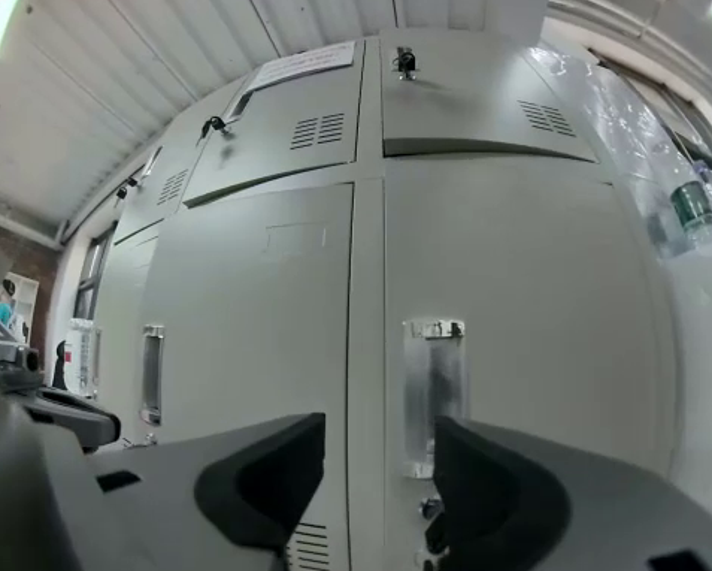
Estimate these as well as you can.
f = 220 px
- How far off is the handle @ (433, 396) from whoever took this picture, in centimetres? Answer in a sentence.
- The range from the camera to the handle @ (433, 396) is 13.7 centimetres.
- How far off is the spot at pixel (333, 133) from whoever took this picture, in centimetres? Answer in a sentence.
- The range from the camera to the spot at pixel (333, 133) is 25.8 centimetres.
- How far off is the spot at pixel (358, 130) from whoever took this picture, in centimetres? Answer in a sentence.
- The range from the camera to the spot at pixel (358, 130) is 25.1 centimetres.
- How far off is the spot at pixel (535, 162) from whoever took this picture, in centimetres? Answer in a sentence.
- The range from the camera to the spot at pixel (535, 162) is 18.0 centimetres.
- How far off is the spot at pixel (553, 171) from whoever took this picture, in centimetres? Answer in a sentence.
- The range from the camera to the spot at pixel (553, 171) is 17.2 centimetres.
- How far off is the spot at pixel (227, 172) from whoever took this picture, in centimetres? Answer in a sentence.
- The range from the camera to the spot at pixel (227, 172) is 28.1 centimetres.
